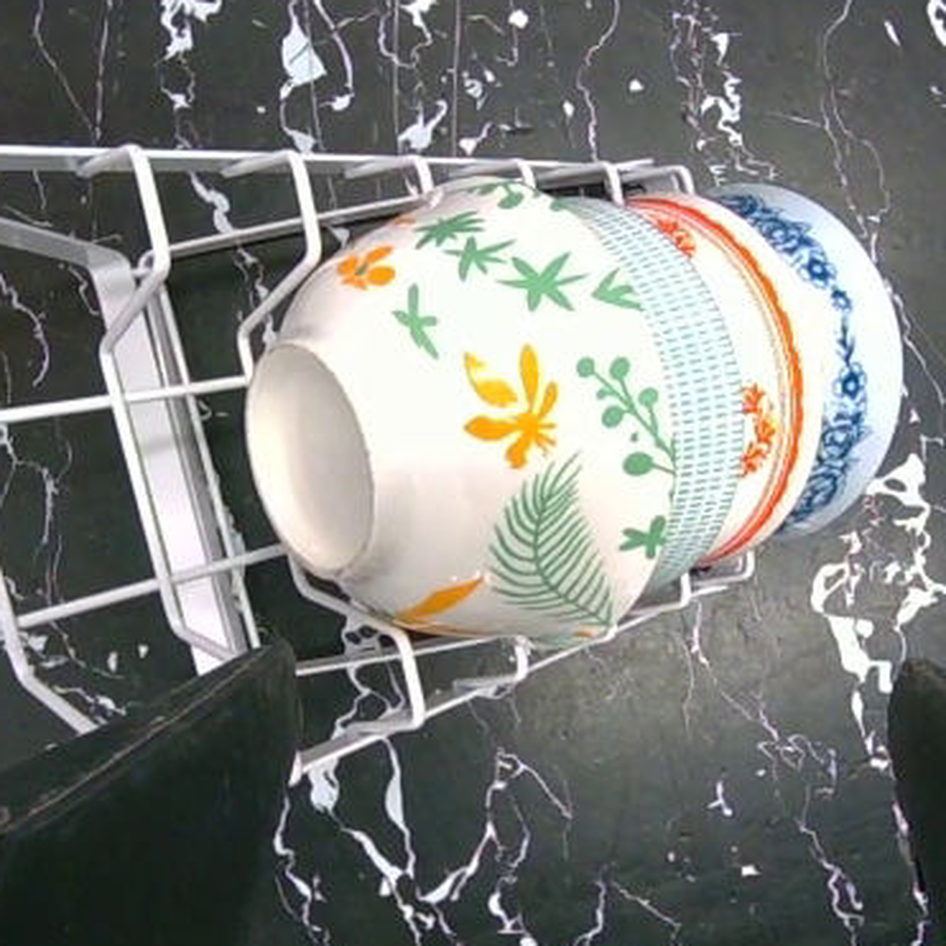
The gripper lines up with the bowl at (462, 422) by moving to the left.
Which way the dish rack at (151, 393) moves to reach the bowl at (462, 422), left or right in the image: right.
